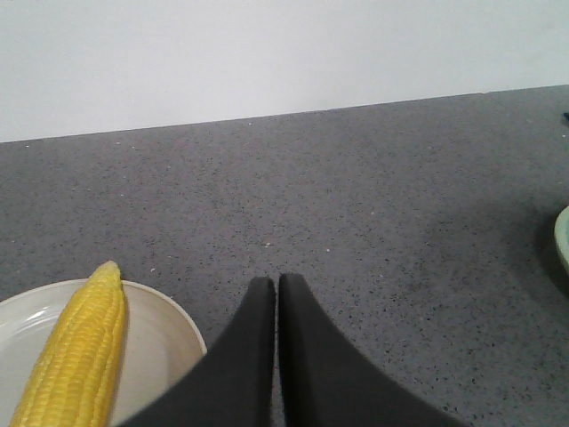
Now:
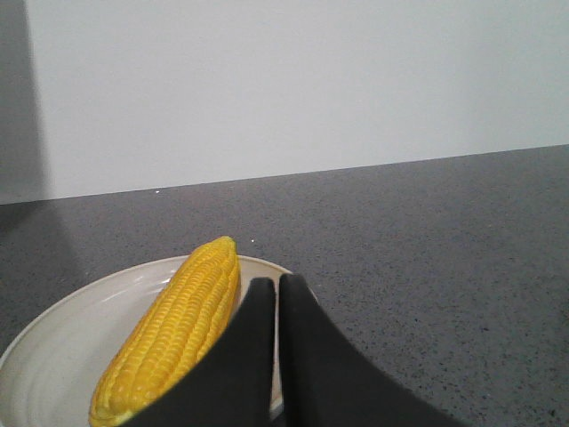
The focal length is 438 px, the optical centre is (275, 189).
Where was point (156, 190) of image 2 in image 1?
[26, 144]
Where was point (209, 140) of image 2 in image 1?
[87, 77]
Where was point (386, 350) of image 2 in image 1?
hidden
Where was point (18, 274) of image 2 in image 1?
out of view
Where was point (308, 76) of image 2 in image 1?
[204, 9]
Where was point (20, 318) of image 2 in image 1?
out of view
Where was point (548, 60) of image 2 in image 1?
[452, 8]
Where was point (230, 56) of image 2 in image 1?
out of view
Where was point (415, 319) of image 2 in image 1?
hidden
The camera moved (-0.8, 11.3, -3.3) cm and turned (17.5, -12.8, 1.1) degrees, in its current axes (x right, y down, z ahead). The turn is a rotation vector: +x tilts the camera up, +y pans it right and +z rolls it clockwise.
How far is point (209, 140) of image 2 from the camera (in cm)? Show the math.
In image 1: (87, 77)
Lens distortion: small
Without the rotation = (87, 77) rotated by (-17.5, 12.8, -1.1) degrees = (198, 219)
Disparity in y = 219 - 140 = 79 px
Pixels from centre = 219 - 189 = 30 px
Depth = (focal length × move down - pixels from centre × move ahead) / disparity = (438 × 11.3 - 30 × (-3.3)) / 79 = (4949.4 - (-99)) / 79 = 5048.4 / 79 = 63.9 cm
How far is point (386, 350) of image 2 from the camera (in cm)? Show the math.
In image 1: hidden, so can't triangulate
Depth by eye ≈ 26.1 cm
